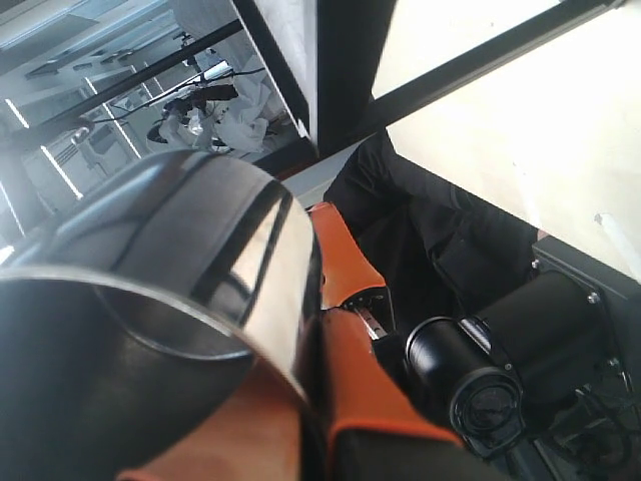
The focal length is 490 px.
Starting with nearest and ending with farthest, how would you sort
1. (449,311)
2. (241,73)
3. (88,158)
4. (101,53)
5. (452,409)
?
(452,409) < (449,311) < (241,73) < (88,158) < (101,53)

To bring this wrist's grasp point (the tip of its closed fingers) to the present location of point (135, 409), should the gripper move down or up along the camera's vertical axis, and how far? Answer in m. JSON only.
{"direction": "down", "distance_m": 0.020}

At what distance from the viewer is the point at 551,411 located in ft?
1.44

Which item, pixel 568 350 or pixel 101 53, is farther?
pixel 101 53

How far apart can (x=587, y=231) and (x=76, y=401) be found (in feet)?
1.29

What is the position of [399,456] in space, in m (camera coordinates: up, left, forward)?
(-0.030, -0.010, 0.064)

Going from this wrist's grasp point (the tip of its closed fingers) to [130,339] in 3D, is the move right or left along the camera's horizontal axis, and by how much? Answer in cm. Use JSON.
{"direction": "left", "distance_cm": 5.4}

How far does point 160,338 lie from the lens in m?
0.15

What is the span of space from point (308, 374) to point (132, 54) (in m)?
6.63

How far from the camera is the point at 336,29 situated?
0.385ft

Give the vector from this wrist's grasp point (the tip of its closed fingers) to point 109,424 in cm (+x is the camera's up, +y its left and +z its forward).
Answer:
(-2.2, 5.4, 1.1)

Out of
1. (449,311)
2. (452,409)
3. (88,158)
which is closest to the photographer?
(452,409)

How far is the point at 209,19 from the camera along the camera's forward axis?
1.56 meters

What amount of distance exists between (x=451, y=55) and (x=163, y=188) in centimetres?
42.9

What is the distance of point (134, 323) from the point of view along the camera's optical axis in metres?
0.14

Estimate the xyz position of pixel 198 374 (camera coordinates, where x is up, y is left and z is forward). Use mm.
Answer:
(-46, 36, 148)

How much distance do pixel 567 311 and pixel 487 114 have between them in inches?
7.45

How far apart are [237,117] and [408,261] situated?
4.357 feet

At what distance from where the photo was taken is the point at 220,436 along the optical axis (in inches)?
2.68

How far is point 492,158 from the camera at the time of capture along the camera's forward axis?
50.2 cm

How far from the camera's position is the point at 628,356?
405mm

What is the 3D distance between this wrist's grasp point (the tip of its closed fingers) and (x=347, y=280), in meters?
0.25

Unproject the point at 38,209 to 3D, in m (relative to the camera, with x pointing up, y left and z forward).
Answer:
(0.005, 0.141, 0.251)

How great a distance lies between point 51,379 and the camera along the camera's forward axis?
123mm

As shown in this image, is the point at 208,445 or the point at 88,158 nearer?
the point at 208,445

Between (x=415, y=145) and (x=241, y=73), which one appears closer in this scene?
(x=415, y=145)

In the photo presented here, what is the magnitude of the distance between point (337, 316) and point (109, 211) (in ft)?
0.17
